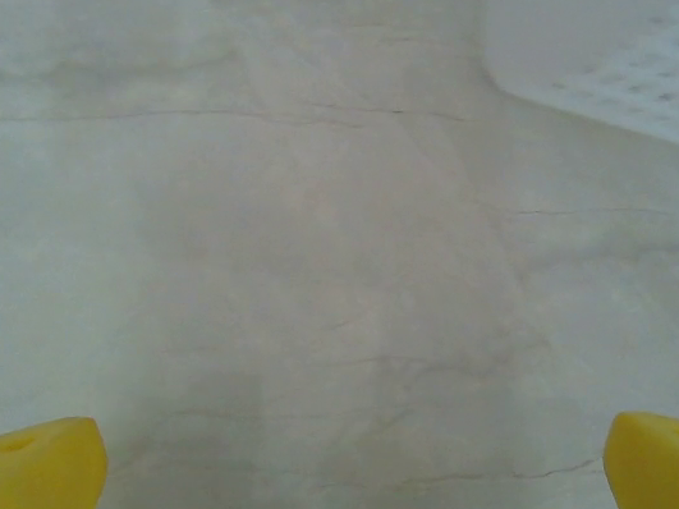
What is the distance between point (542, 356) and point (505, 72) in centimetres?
10.1

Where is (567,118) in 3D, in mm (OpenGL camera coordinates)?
(88, 52, -191)

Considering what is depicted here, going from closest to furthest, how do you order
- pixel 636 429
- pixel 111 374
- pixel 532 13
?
1. pixel 636 429
2. pixel 111 374
3. pixel 532 13

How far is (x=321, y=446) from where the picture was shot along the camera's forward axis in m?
0.135

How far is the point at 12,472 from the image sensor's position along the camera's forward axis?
0.072 metres

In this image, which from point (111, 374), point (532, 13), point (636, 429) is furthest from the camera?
point (532, 13)

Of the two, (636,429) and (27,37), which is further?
(27,37)

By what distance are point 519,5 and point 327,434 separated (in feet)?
0.502

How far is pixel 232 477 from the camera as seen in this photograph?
12.8 centimetres

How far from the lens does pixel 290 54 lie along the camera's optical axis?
0.170m

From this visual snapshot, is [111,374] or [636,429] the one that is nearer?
[636,429]

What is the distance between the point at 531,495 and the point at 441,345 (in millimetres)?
50

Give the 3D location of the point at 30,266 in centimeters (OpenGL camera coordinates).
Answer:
(-8.0, -0.3, -13.1)

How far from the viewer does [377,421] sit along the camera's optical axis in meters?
0.141

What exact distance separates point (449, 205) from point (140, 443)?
0.115m

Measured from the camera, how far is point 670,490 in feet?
0.248

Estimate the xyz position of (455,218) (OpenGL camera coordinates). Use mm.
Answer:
(39, 12, -167)

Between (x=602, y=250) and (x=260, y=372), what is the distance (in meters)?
0.127

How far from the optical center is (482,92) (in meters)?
0.186

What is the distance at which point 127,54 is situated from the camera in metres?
0.155

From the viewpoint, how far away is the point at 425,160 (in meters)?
0.170

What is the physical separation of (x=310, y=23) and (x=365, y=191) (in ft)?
0.213
